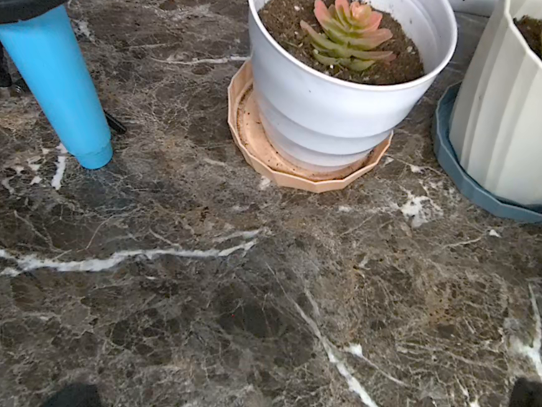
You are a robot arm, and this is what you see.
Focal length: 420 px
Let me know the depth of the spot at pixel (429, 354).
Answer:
10.5 inches.
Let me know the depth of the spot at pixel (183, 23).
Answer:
15.3 inches.
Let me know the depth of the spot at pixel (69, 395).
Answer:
3.7 inches.
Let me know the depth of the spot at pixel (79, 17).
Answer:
14.9 inches.
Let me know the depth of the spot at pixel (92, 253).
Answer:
11.2 inches.
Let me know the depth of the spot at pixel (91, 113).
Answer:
10.6 inches.
